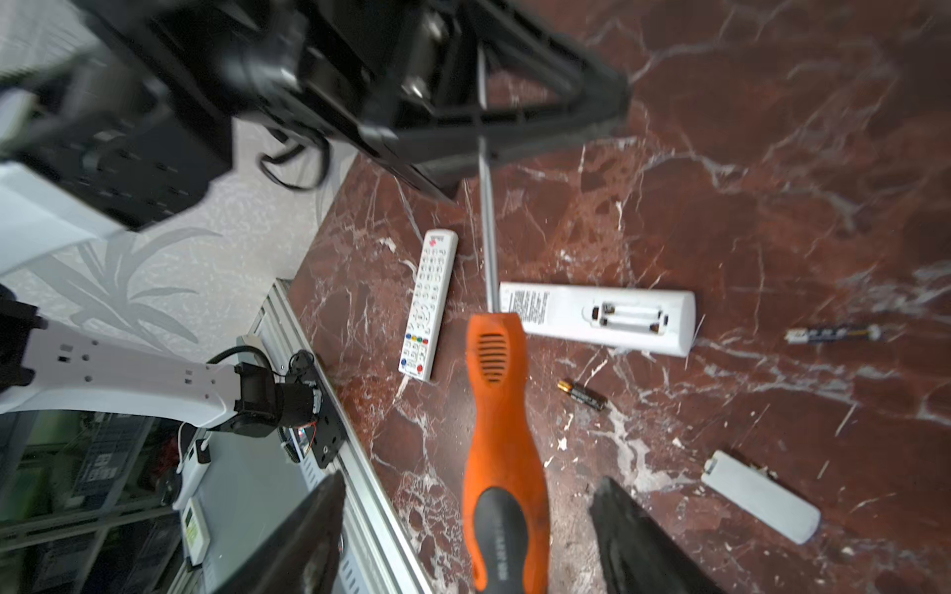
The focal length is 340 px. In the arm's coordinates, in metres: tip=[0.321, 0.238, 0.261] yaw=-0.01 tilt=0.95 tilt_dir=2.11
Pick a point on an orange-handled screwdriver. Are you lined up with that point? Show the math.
Orange-handled screwdriver: at (506, 524)
Spot straight below the gripper: (492, 480)
Offset right in the picture ≈ 0.002 m
Offset up in the picture ≈ -0.012 m
Picture right, in the arm's axes = (cos(yaw), sin(yaw)) = (cos(-0.01), sin(-0.01)) = (1.000, -0.010)
Picture up, in the arm's axes = (-sin(yaw), cos(yaw)) = (0.010, 1.000)
Move = offset right × picture right + offset up × picture up = 0.002 × (1.000, -0.010) + (-0.012) × (0.010, 1.000) = (0.002, -0.012) m
Target = tip + move = (0.321, 0.238) + (0.002, -0.012) = (0.323, 0.226) m
Length of the move = √(0.002² + (-0.012)²) = 0.012 m
Lined up (within 0.02 m)? 0.012 < 0.02, so yes
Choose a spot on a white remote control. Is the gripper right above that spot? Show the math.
White remote control: at (441, 240)
Spot straight below the gripper: (492, 480)
Offset right in the picture ≈ -0.191 m
Offset up in the picture ≈ 0.220 m
Picture right, in the arm's axes = (cos(yaw), sin(yaw)) = (cos(-0.01), sin(-0.01)) = (1.000, -0.010)
Picture up, in the arm's axes = (-sin(yaw), cos(yaw)) = (0.010, 1.000)
Move = offset right × picture right + offset up × picture up = -0.191 × (1.000, -0.010) + 0.220 × (0.010, 1.000) = (-0.189, 0.222) m
Target = tip + move = (0.321, 0.238) + (-0.189, 0.222) = (0.132, 0.460) m
Length of the move = √((-0.189)² + 0.222²) = 0.292 m
Lined up (within 0.02 m)? 0.292 ≥ 0.02, so no
